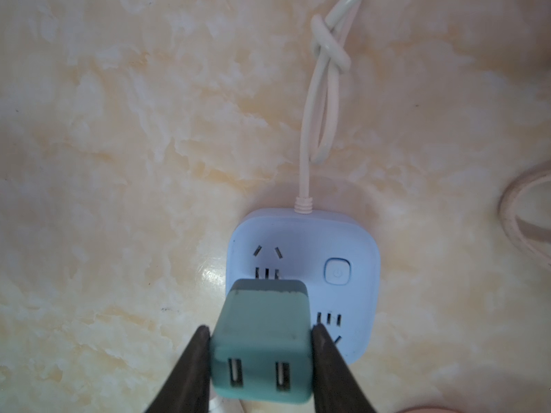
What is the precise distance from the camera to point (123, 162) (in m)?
0.174

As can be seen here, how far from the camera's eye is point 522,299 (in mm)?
176

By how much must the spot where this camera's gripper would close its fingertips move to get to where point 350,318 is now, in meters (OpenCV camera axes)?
(0.055, 0.017, 0.059)

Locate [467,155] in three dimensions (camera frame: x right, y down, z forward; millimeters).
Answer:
(124, -31, 161)

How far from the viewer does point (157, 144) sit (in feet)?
0.558

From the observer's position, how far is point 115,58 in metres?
0.160

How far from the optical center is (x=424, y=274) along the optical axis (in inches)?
6.97

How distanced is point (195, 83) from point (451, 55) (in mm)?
165

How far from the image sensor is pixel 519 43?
5.84 inches

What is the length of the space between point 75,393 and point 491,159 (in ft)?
1.331

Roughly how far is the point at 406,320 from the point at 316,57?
18.9 centimetres

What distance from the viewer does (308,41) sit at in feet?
0.502

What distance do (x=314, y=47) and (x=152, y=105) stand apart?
0.120 meters

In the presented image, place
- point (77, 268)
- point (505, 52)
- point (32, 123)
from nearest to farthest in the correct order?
point (505, 52)
point (32, 123)
point (77, 268)

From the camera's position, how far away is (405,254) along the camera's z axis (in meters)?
0.175

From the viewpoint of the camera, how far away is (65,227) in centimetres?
18.7

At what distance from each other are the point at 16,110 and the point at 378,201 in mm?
290

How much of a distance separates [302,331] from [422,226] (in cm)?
12.7

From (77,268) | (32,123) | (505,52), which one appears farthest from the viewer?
(77,268)

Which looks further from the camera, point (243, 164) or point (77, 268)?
point (77, 268)

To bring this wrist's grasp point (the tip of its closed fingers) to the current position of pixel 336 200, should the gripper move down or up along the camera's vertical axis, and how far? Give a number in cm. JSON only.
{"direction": "up", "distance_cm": 5.5}

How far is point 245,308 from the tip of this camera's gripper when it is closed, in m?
0.013

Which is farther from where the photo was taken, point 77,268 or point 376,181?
point 77,268

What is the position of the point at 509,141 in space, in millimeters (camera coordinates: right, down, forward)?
(147, -38, 158)

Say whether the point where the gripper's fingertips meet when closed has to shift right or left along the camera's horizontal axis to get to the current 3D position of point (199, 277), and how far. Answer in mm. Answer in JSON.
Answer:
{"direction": "left", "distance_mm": 57}

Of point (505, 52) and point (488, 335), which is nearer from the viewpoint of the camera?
point (505, 52)

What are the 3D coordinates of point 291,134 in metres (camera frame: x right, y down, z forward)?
(0.011, -0.047, 0.164)
